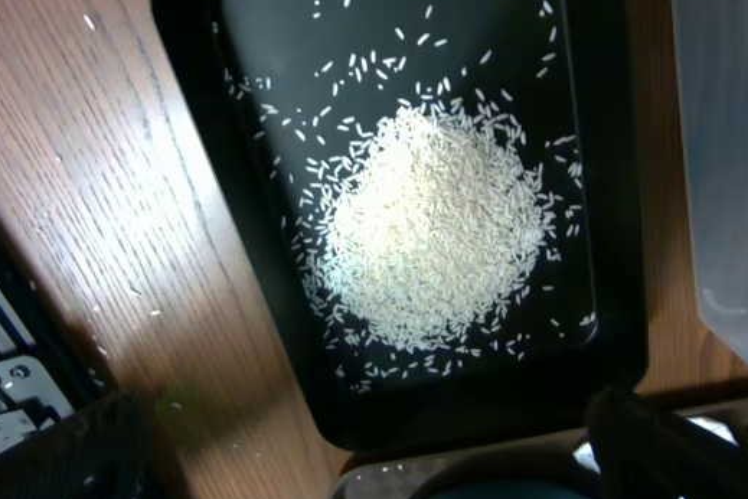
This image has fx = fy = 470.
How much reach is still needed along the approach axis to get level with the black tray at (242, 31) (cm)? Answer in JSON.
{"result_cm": 17.8}
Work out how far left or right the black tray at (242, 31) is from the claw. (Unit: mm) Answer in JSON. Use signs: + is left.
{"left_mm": 58}
